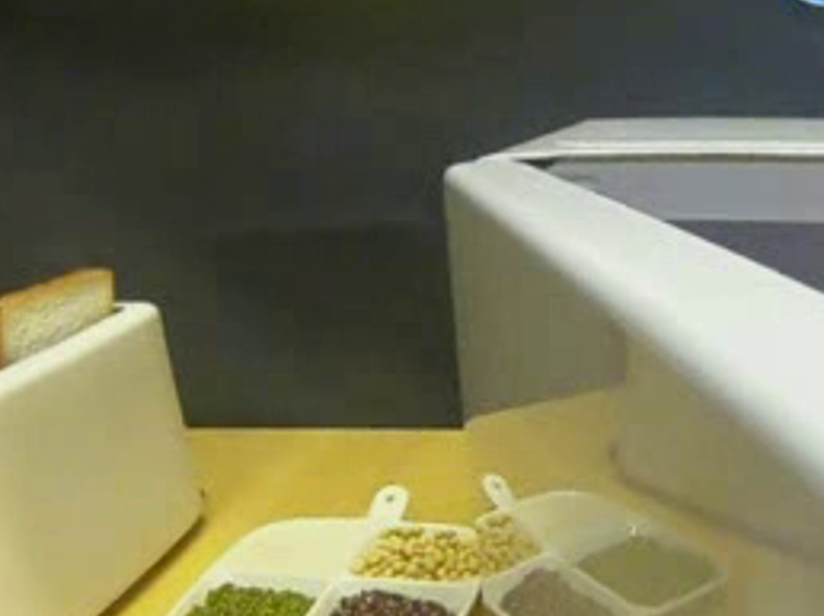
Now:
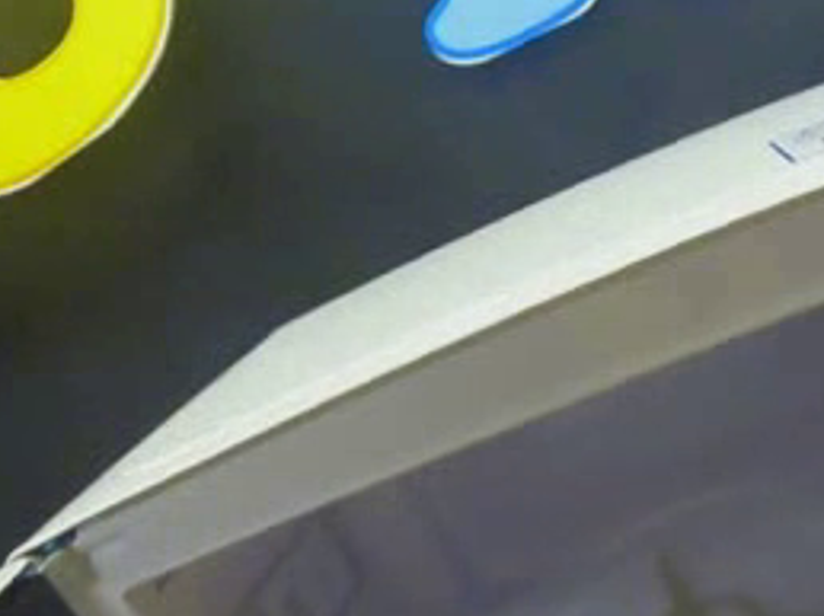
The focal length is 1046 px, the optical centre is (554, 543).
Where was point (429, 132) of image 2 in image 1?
[752, 33]
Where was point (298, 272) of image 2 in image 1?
[584, 97]
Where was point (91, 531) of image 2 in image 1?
[604, 179]
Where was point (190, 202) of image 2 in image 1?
[525, 5]
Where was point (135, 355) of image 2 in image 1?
[400, 107]
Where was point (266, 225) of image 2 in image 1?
[580, 49]
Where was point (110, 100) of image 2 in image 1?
out of view
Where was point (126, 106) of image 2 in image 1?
out of view
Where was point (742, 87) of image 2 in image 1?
out of view
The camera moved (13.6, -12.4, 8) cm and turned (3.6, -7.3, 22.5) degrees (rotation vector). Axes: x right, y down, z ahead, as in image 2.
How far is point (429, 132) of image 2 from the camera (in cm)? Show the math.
Same point in image 1: (752, 33)
Lens distortion: too large to triangulate
Depth ≈ 57.6 cm
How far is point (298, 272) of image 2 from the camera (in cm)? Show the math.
Same point in image 1: (584, 97)
Lens distortion: too large to triangulate
Depth ≈ 62.3 cm
